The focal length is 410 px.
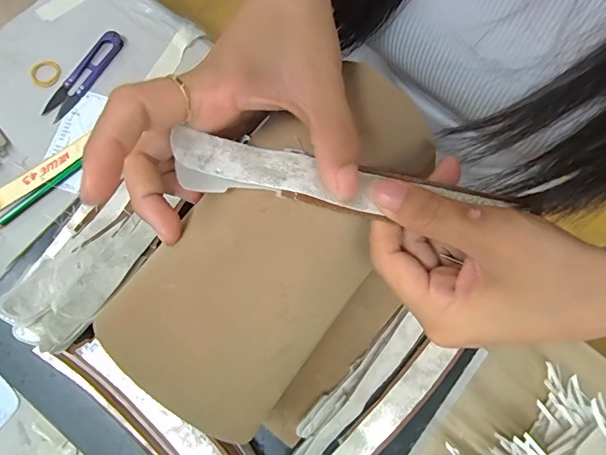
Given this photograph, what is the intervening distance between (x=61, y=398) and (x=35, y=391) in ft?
0.07

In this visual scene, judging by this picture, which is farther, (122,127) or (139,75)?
(139,75)

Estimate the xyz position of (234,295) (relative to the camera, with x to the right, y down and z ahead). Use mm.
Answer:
(-31, 30, 182)

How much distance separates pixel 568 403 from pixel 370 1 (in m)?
0.33

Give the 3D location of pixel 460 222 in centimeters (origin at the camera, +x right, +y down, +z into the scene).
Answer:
(6.5, -0.2, 17.2)

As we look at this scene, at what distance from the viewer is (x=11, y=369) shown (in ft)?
0.93

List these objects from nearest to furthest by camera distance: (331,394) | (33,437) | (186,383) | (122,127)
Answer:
(122,127) → (186,383) → (331,394) → (33,437)

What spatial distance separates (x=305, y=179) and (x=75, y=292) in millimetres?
156

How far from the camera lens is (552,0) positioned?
17.4cm

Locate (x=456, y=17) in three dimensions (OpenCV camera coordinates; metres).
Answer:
(0.073, -0.100, 0.198)

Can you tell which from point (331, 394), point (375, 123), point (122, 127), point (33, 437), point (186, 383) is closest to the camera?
point (122, 127)

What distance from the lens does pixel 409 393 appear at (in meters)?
0.29

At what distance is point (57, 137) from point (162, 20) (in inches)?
6.00

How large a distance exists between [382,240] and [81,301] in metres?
0.17

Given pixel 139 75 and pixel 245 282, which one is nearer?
pixel 245 282

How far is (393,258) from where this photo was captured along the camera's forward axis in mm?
188

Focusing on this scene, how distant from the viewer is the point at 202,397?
0.17 meters

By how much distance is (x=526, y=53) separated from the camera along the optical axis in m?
0.19

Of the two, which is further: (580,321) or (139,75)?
(139,75)

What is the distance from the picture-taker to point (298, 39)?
18.1 centimetres

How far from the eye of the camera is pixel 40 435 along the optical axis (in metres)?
0.31

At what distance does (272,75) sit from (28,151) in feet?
0.98

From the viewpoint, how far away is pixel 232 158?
0.611ft
